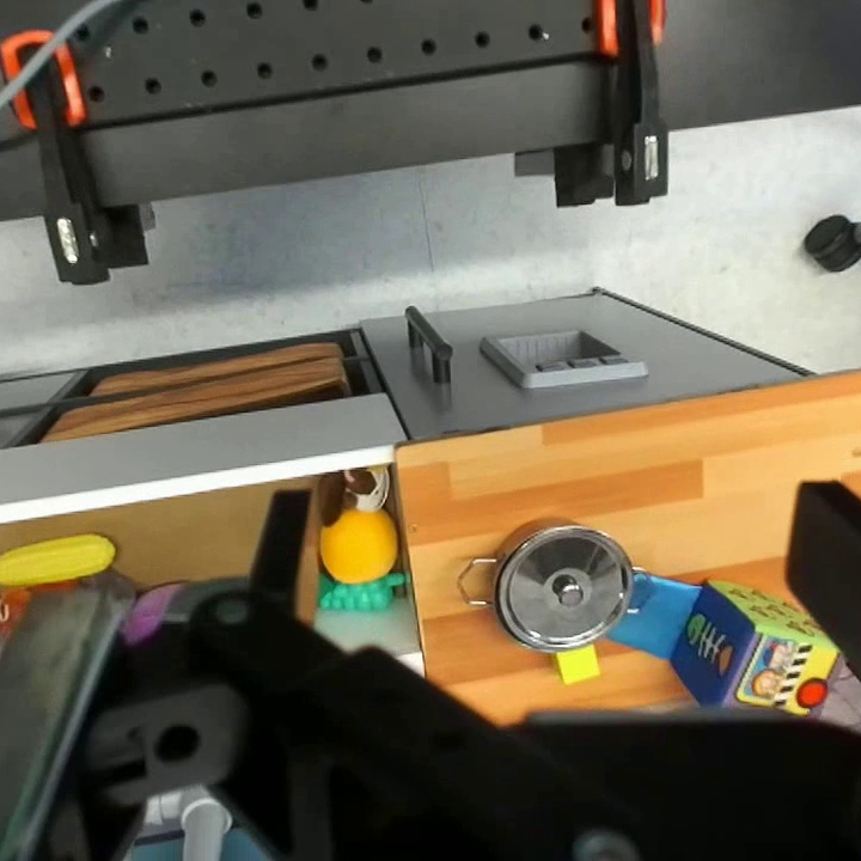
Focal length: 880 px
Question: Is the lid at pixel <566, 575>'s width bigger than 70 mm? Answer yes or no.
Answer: yes

